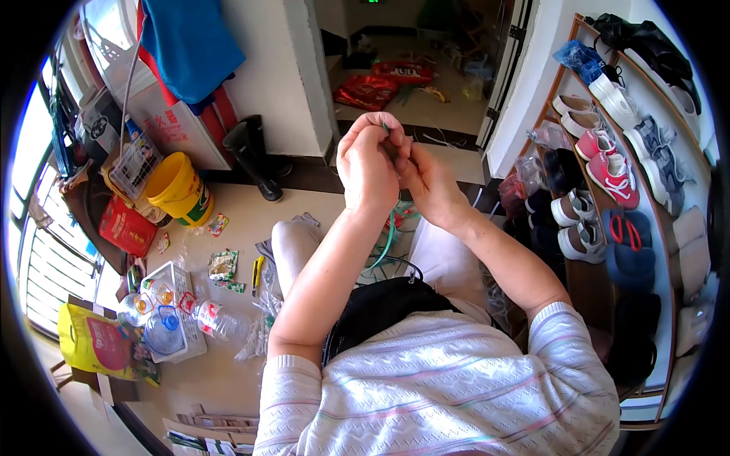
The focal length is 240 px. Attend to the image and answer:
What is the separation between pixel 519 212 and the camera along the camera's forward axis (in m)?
0.864

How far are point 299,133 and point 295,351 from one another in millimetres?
972

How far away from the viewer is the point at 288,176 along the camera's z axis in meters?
1.168

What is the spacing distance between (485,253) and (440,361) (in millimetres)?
137

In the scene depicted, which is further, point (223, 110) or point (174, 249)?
point (174, 249)

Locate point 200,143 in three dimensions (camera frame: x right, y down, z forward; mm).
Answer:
(-767, -350, 824)

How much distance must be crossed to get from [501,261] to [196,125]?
1.136 meters

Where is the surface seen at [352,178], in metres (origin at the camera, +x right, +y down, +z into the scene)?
(-0.016, -0.039, 0.221)

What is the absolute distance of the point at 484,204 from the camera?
3.499 ft

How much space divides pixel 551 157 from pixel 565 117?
0.501 feet

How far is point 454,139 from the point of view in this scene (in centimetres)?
123.8

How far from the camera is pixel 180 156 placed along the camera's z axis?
2.858ft

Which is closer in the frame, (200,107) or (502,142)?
(200,107)

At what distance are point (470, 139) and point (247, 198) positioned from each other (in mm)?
1297

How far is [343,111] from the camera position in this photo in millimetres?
1548

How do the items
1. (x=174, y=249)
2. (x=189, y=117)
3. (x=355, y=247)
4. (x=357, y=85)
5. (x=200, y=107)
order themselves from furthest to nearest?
(x=357, y=85) > (x=174, y=249) > (x=189, y=117) > (x=200, y=107) > (x=355, y=247)

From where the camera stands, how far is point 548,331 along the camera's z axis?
190 mm

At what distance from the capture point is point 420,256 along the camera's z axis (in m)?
0.562

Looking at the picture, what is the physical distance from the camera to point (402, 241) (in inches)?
38.06

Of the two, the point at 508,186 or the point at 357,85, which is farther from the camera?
the point at 357,85

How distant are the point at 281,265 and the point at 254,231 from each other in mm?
655

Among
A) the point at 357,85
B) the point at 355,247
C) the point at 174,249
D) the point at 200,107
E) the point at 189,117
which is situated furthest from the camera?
the point at 357,85

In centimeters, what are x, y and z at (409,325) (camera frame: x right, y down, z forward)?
(5.8, 15.4, 31.4)
